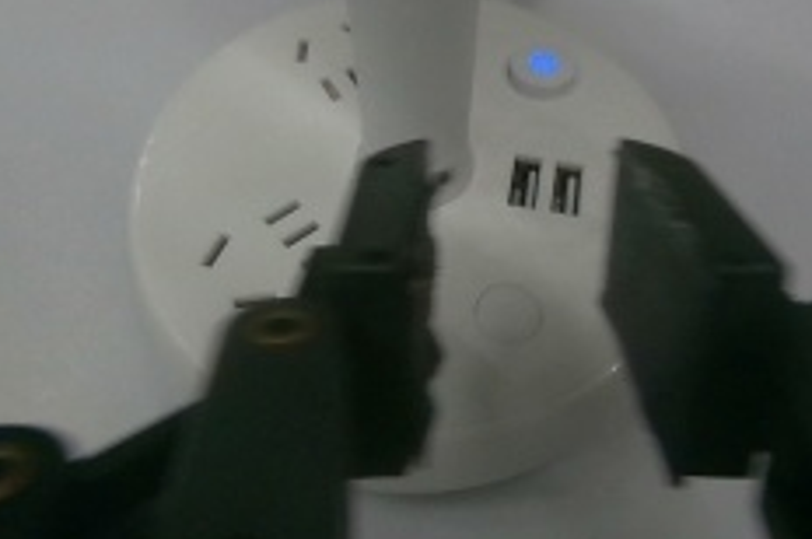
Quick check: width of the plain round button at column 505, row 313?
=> 1.1 cm.
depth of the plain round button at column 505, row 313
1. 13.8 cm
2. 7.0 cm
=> 1
